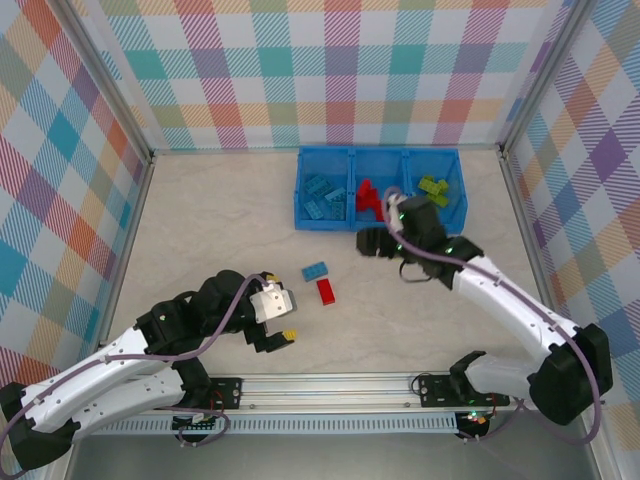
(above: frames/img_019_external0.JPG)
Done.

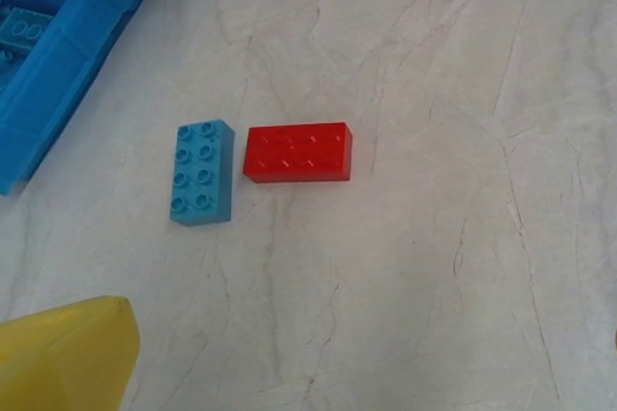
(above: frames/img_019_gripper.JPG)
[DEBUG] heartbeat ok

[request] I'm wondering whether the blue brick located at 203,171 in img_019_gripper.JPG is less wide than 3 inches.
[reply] Yes
